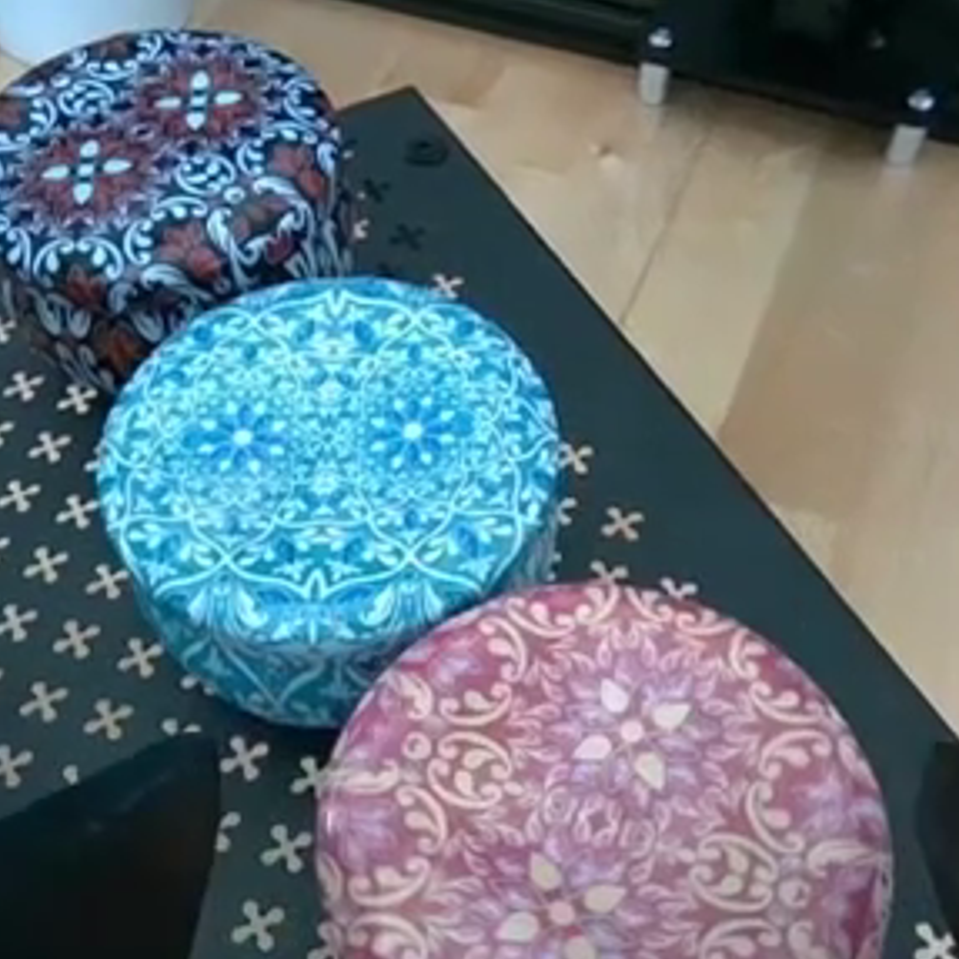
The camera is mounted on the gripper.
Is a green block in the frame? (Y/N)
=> N
Find a pink tin and give the pixel. If it isn't there, say "n/a".
=> (606,860)
Does a 50 millimeters opening suffice to grasp the blue tin at (329,479) across its width? (Y/N)
If it isn't there, say "n/a".
=> N
